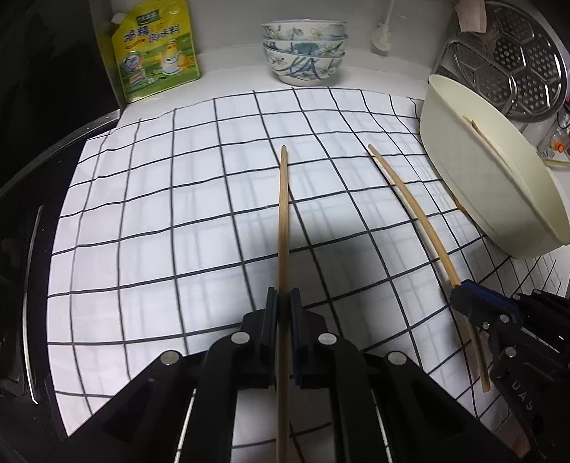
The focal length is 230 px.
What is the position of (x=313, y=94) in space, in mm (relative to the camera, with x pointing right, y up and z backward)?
(35, 167, -237)

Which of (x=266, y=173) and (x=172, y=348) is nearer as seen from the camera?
(x=172, y=348)

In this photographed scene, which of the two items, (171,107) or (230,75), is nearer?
(171,107)

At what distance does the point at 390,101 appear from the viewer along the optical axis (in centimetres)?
25.6

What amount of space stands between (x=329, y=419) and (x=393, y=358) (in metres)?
0.077

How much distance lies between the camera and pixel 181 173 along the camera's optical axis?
0.177m

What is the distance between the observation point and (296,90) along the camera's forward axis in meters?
0.235

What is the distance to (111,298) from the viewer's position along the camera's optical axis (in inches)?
4.72

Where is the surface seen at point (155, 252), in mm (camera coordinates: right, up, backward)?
(-92, -14, -142)

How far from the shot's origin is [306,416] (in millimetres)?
99

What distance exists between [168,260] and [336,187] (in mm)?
141

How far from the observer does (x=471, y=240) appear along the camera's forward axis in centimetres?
17.0

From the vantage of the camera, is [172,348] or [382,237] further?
[382,237]

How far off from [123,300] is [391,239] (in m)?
0.202

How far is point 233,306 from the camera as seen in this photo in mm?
130

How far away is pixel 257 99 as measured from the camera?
22.4 cm

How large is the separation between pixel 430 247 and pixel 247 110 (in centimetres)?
22.4

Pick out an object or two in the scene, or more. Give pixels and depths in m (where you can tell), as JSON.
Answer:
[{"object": "perforated metal steamer rack", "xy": [520, 64]}, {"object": "single bamboo chopstick", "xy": [283, 211], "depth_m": 0.161}, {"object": "checked cloth", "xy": [154, 211], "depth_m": 0.158}, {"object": "yellow-green refill pouch", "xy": [156, 49]}, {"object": "tabletop", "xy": [228, 67], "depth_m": 0.302}, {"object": "cream oval basin", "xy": [505, 219]}]
